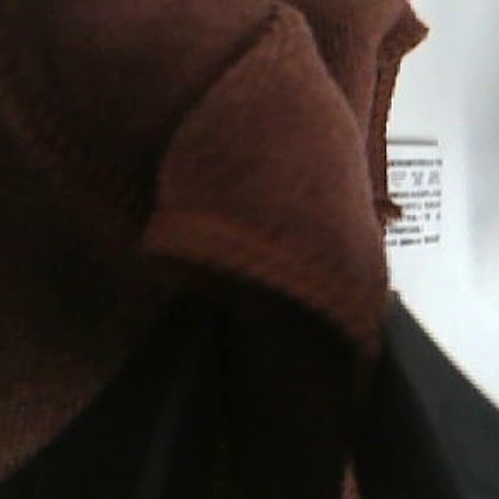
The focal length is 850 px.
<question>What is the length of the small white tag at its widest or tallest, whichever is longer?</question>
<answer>0.026 metres</answer>
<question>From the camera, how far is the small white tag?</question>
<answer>0.203 metres</answer>
